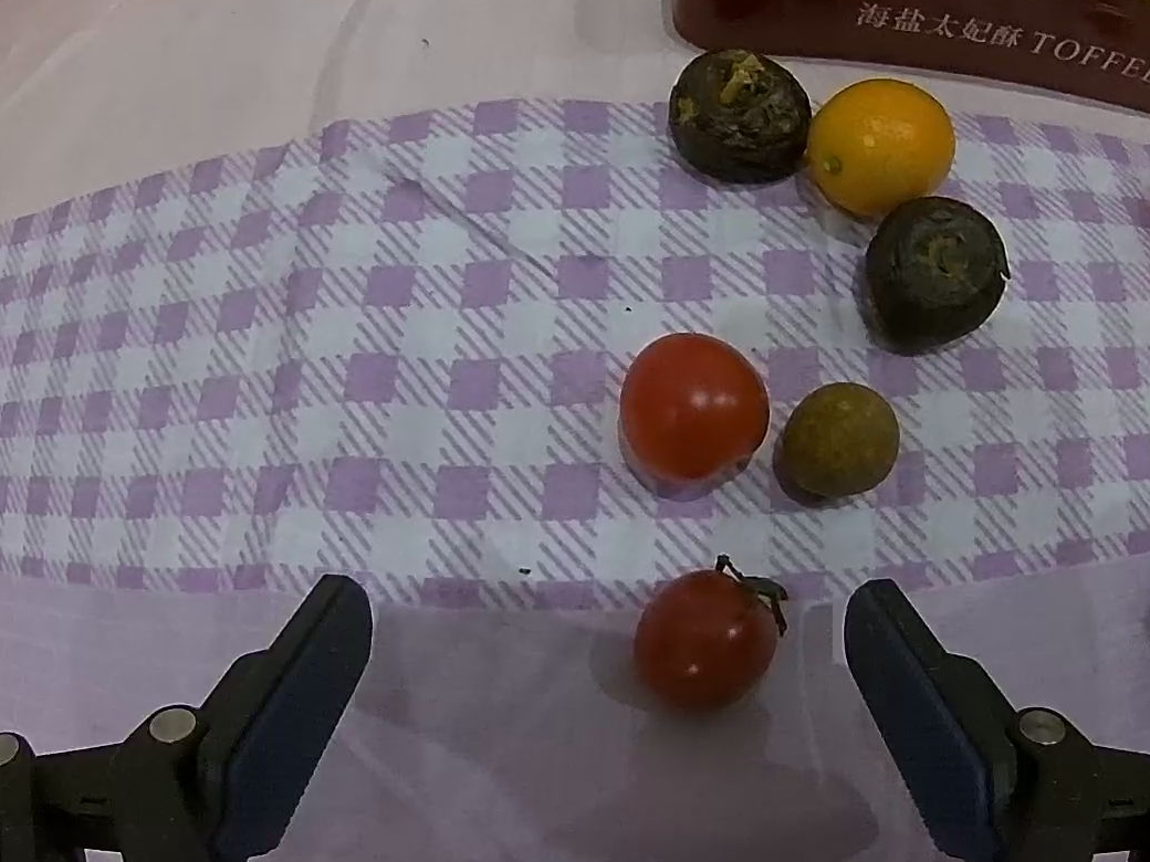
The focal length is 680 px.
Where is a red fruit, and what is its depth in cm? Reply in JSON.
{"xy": [691, 395], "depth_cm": 13.2}
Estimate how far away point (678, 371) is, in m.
0.134
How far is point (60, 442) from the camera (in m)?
0.166
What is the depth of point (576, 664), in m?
0.142
